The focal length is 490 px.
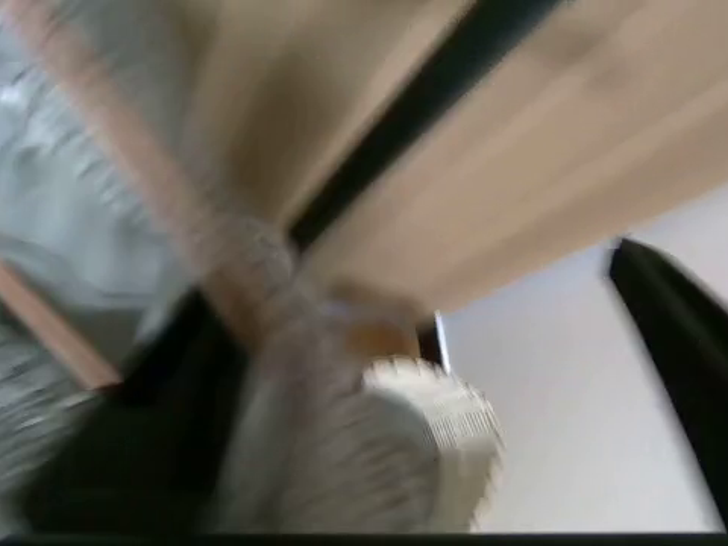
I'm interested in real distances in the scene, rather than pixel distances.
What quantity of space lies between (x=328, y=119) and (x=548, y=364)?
72.5cm

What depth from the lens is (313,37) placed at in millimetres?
418

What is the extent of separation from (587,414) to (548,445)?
0.115 metres

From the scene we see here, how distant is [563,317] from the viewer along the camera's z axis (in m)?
0.965

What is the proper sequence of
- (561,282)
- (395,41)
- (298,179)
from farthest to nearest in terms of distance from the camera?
(561,282) > (298,179) > (395,41)

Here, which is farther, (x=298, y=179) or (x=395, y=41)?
(x=298, y=179)

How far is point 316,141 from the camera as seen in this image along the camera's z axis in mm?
560

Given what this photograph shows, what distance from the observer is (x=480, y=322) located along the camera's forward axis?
1156 mm

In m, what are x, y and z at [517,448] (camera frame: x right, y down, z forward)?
(0.336, 0.381, 1.042)

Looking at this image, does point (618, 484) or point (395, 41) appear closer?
point (395, 41)

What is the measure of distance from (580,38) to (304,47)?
0.844ft

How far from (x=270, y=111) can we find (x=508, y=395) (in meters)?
0.829

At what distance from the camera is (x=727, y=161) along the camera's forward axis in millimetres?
662

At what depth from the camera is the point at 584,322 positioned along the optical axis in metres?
0.924

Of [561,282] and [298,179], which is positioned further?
[561,282]

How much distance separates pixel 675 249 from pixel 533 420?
45.8 cm

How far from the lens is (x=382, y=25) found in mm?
405

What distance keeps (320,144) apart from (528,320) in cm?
67.2

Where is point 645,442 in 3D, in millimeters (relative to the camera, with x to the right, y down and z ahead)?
(500, 301, 828)

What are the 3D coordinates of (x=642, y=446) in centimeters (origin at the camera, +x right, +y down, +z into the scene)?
(49.7, 31.0, 83.3)

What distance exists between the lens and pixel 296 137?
1.812ft

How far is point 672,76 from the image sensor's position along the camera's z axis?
0.511m

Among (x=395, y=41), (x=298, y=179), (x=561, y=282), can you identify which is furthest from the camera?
(x=561, y=282)
